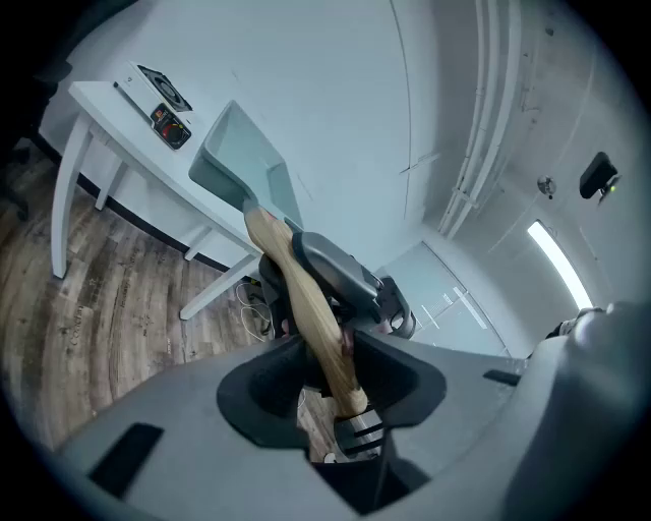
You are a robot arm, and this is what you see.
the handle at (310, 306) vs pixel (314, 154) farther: pixel (314, 154)
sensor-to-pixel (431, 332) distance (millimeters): 1885
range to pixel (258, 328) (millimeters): 1319
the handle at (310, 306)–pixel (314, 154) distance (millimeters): 1138
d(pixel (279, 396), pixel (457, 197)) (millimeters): 2523
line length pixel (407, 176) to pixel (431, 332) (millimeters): 2149
